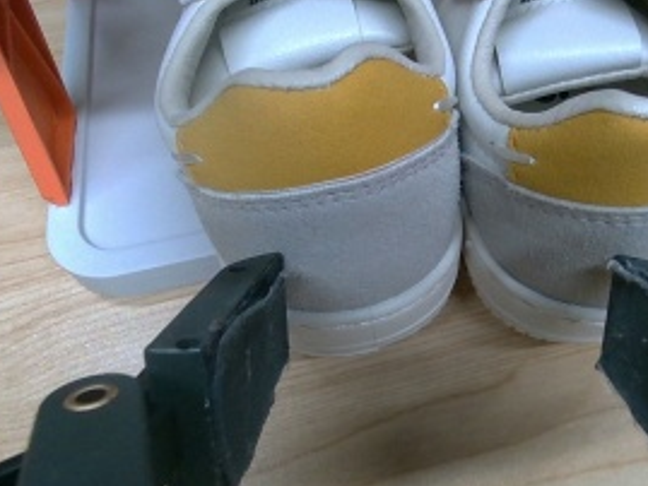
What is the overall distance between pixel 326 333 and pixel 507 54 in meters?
0.07

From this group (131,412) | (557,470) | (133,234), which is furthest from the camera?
(133,234)

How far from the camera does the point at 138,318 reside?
0.533ft

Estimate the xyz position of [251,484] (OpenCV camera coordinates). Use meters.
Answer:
(-0.018, 0.061, 0.133)

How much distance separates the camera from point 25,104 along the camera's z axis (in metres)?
0.16

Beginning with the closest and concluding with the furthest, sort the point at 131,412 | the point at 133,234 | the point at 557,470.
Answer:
1. the point at 131,412
2. the point at 557,470
3. the point at 133,234

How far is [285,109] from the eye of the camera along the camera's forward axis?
74mm

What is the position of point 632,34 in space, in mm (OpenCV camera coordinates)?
(69, -47, 109)

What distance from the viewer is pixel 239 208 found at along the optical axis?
0.289 feet

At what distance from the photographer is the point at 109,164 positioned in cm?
18.3

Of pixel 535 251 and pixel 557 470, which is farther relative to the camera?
pixel 557 470

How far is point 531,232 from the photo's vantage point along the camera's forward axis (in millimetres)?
98

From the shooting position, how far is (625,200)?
0.306 feet

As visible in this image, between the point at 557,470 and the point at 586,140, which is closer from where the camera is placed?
the point at 586,140

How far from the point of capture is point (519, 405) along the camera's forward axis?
132 millimetres

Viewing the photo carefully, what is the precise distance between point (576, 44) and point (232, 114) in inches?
3.12

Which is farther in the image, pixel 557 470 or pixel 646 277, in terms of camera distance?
pixel 557 470

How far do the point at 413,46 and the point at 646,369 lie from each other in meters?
0.07

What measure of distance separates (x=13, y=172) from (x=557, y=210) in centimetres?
18.5

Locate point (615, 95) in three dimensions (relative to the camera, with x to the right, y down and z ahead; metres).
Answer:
(0.050, -0.026, 0.084)

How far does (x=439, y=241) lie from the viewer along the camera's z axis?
97 mm

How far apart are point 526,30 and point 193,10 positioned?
7.1 centimetres

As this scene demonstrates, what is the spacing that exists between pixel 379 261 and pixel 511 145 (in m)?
0.03
